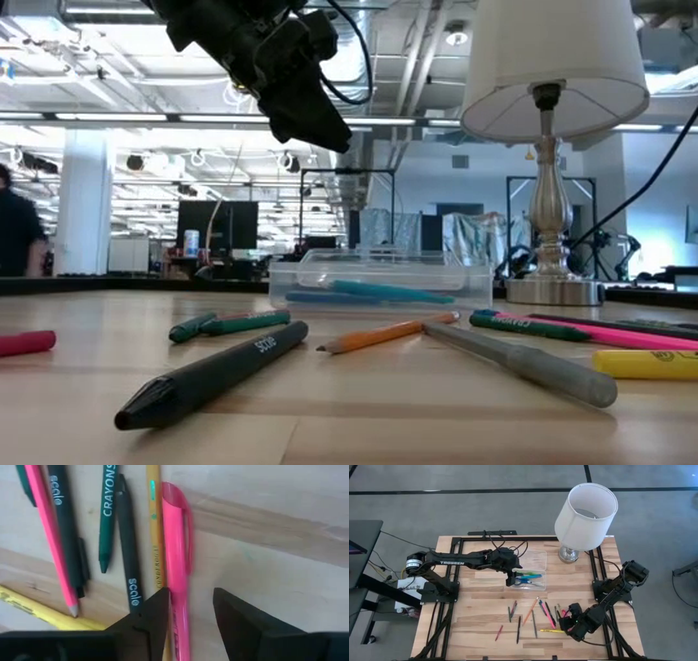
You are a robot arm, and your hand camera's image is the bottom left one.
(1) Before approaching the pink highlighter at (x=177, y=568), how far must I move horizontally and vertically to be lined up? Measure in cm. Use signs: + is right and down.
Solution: [-0.9, -1.6]
